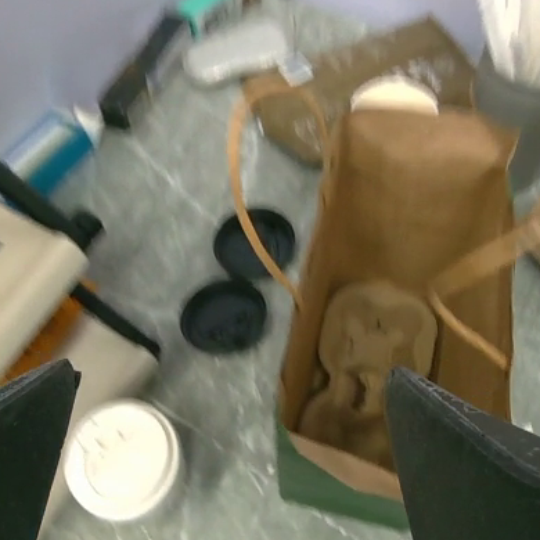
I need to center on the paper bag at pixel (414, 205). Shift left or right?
right
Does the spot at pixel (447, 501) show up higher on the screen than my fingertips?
no
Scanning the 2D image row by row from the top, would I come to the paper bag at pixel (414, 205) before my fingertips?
yes
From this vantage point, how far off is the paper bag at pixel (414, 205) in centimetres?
39.8 centimeters
